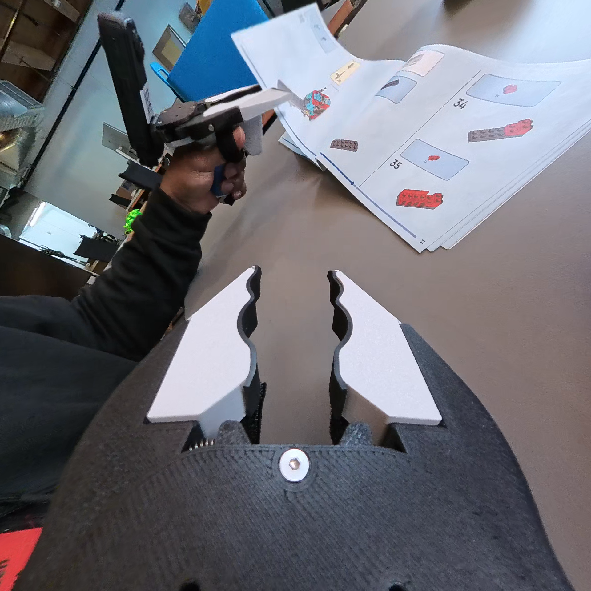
between the raised page at (287,54) and the surface at (62,317) which is further from camera
Answer in a sentence. That's the surface at (62,317).
between the surface at (484,166) and the surface at (274,10) which is further from camera
Answer in a sentence. That's the surface at (274,10).
between the surface at (29,46) and the surface at (298,283) which is further from camera
Answer in a sentence. That's the surface at (29,46).
between the surface at (68,184) and the surface at (444,81) which is further from camera
Answer in a sentence. That's the surface at (68,184).
